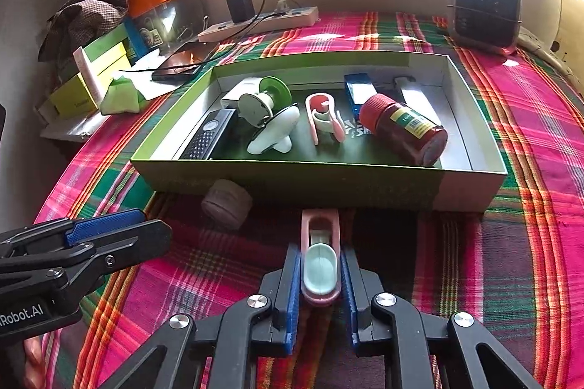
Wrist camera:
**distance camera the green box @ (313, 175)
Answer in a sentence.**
The z-distance from the camera to the green box @ (313, 175) is 13.0 cm.

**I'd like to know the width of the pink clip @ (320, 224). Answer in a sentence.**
For the pink clip @ (320, 224), the width is 1.6 cm.

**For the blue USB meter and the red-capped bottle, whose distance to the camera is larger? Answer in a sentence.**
From the camera's viewpoint, the farther of the blue USB meter and the red-capped bottle is the blue USB meter.

